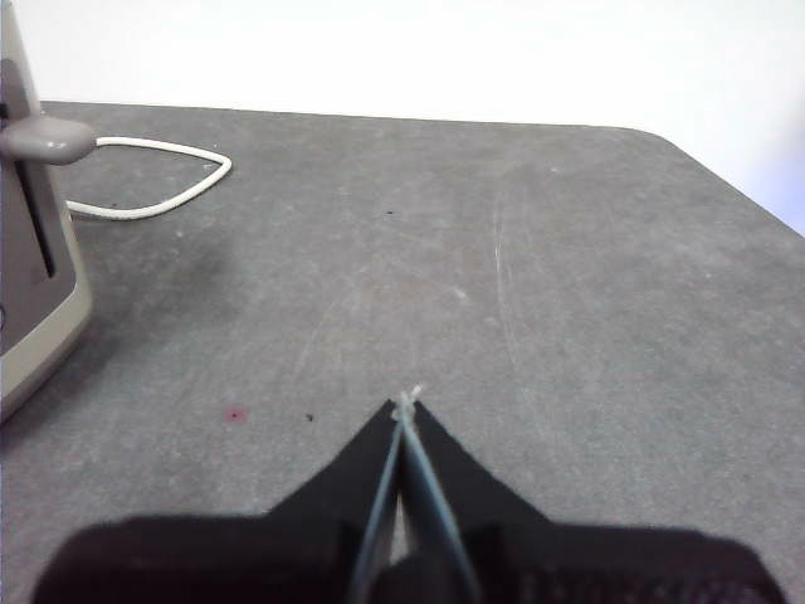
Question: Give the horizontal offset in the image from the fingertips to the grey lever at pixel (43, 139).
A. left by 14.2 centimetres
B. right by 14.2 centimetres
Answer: A

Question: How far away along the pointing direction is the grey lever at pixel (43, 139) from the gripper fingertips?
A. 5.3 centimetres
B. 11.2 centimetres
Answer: B

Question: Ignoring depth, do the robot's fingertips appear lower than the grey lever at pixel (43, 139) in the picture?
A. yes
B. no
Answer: A

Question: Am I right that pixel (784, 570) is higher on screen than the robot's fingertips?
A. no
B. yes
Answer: A

